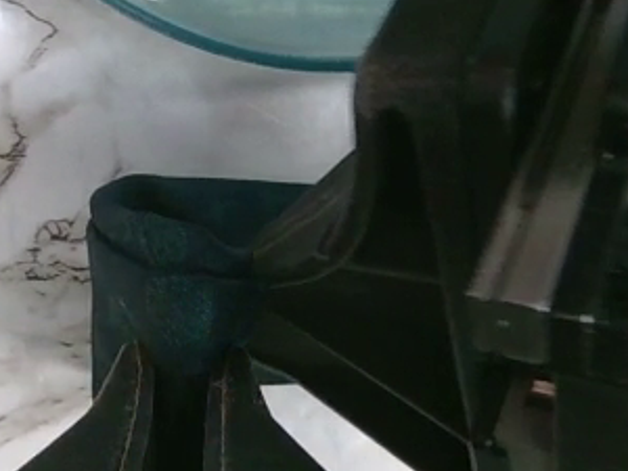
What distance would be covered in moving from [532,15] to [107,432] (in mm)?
67

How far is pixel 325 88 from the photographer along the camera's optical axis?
0.22 m

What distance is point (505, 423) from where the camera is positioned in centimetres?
11.1

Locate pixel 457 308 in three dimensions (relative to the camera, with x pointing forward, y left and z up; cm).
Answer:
(10.3, -1.7, -0.9)

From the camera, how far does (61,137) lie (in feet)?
0.63

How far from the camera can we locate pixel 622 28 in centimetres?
8.7

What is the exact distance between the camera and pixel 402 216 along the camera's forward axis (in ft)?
0.36

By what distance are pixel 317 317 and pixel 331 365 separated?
18mm

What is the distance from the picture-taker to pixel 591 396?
87 millimetres

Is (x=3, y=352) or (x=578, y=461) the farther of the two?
(x=3, y=352)

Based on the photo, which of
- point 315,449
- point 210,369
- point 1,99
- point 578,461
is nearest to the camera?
point 578,461

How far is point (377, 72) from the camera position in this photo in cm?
8.5

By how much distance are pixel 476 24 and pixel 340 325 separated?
0.254 ft

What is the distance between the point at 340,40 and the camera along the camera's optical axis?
0.429ft

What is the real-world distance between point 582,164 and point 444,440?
8.9cm

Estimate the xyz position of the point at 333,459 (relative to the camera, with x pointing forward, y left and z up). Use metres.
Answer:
(0.239, -0.006, -0.066)

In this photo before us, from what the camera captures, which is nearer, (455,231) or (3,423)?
(455,231)

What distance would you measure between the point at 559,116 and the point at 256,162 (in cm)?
13.4

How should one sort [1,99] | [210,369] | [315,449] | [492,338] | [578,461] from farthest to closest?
[315,449] > [1,99] > [210,369] > [578,461] > [492,338]

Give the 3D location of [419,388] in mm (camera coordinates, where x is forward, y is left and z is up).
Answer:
(144, -18, -27)

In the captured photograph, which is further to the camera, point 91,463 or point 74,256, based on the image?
point 74,256

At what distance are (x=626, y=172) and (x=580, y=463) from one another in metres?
0.04

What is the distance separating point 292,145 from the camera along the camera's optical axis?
0.708ft
